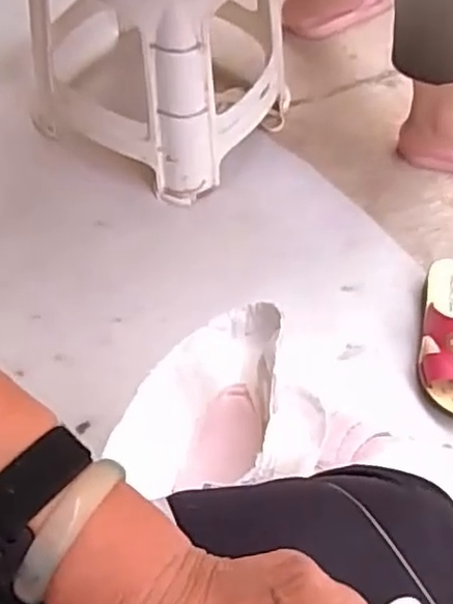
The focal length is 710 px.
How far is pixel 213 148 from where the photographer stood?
100.8cm

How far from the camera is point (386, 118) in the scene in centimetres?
116.6

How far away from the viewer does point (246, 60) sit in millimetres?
1180

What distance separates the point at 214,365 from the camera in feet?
1.97

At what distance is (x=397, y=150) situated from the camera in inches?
43.96

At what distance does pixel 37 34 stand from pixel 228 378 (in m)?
0.54

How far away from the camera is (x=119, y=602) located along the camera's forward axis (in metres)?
0.27

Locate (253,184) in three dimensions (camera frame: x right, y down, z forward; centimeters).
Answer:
(4.4, -16.2, 106.1)

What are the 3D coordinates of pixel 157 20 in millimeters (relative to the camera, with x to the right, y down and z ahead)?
(-72, -308, 867)

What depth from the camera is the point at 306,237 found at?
3.318 ft

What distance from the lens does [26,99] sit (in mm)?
1134

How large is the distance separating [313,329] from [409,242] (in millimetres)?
216

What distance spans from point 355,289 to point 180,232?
0.25m

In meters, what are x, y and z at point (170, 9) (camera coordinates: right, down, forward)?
(-0.056, -0.316, 0.857)

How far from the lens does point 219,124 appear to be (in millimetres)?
1016
